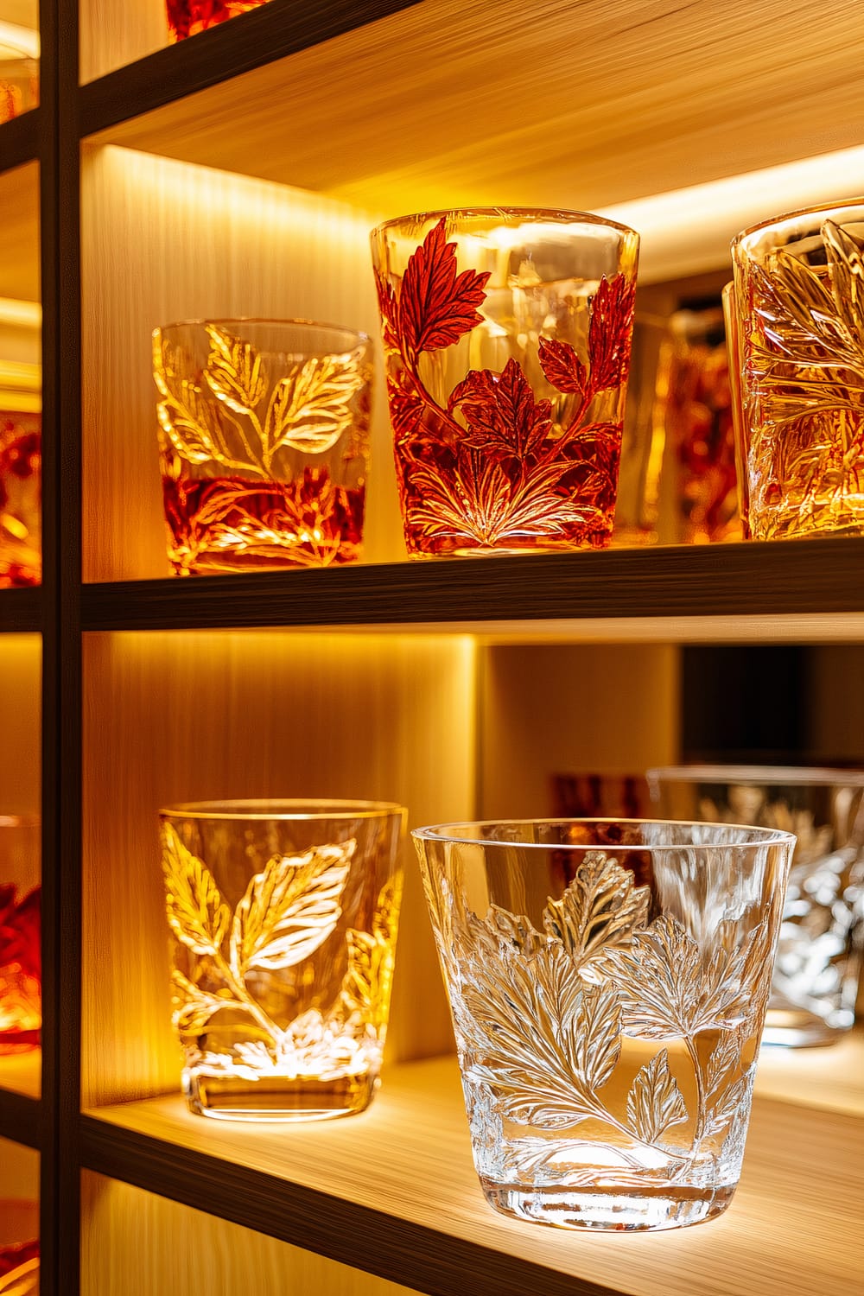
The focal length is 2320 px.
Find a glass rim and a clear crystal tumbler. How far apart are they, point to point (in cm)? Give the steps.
Glass rim: pixel (615, 847), depth ~ 61.5 cm
Clear crystal tumbler: pixel (607, 1010), depth ~ 61.1 cm
Offset across the image ~ 4.3 cm
Depth offset = 61.5 - 61.1 = 0.4 cm
Distance = sqrt(offset across the image**2 + depth offset**2) = sqrt(4.3**2 + 0.4**2) = 4.3 cm
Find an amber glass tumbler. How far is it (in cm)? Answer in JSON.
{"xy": [262, 442], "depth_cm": 73.4}
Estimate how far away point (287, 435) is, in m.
0.735
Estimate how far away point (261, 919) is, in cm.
73.1
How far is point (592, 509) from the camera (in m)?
0.661
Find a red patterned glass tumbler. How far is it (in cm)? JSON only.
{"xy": [506, 376], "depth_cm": 65.1}
